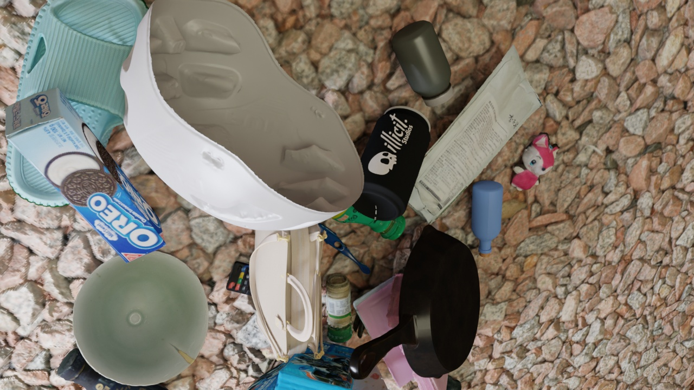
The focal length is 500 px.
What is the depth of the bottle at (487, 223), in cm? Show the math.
Endpoints: (487, 180), (486, 256)
Real span: about 12.7 cm
Apparent span = sqrt((487 - 486)^2 + (256 - 180)^2) = 76 px
Depth = focal length * real span / apparent span = 500 * 12.7 / 76 = 83.6 cm
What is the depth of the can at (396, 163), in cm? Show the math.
Endpoints: (411, 108), (371, 218)
Real span: about 15.9 cm
Apparent span = sqrt((411 - 371)^2 + (218 - 108)^2) = 117 px
Depth = focal length * real span / apparent span = 500 * 15.9 / 117 = 67.9 cm
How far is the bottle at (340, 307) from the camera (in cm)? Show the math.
Endpoints: (337, 272), (340, 343)
Real span: about 11.2 cm
Apparent span = sqrt((340 - 337)^2 + (343 - 272)^2) = 71 px
Depth = focal length * real span / apparent span = 500 * 11.2 / 71 = 78.9 cm
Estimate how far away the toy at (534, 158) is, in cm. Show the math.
Endpoints: (557, 144), (517, 190)
Real span: about 10.1 cm
Apparent span = sqrt((557 - 517)^2 + (190 - 144)^2) = 61 px
Depth = focal length * real span / apparent span = 500 * 10.1 / 61 = 82.8 cm
